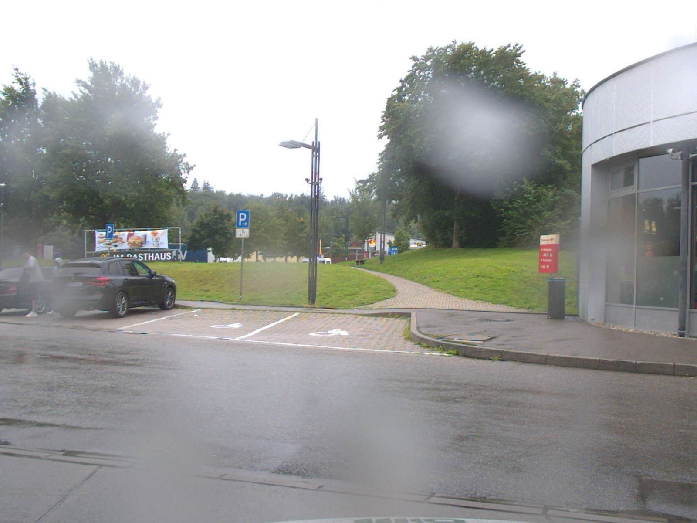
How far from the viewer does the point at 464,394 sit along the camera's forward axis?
825 cm

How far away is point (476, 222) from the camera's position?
5044 cm

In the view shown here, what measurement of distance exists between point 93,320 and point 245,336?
21.7ft

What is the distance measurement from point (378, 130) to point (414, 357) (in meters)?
32.8

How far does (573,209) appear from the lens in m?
40.5

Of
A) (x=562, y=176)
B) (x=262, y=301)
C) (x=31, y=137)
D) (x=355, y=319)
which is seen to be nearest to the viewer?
(x=355, y=319)

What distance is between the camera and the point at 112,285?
2001 centimetres

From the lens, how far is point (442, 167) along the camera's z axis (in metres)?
45.3

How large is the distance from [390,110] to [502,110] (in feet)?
23.5

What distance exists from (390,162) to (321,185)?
2131 cm

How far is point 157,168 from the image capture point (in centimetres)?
5373

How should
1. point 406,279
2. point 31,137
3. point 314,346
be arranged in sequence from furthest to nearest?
point 31,137 → point 406,279 → point 314,346

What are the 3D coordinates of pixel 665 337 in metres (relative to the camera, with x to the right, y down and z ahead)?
(6.01, 1.37, 13.16)

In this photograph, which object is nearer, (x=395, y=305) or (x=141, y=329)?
(x=141, y=329)

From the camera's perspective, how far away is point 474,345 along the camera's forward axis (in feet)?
38.6

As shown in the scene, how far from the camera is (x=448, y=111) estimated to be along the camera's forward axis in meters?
42.1

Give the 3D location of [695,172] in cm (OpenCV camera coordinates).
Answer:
(839, -204, 1671)

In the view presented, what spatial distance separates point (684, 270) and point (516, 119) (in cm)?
2879

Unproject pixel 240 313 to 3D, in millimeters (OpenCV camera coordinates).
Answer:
(-3235, 1473, 21203)

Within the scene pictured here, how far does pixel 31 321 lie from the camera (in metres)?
19.8

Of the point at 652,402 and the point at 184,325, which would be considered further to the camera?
the point at 184,325

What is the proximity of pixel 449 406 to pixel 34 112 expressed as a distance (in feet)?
177

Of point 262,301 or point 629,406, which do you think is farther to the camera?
point 262,301
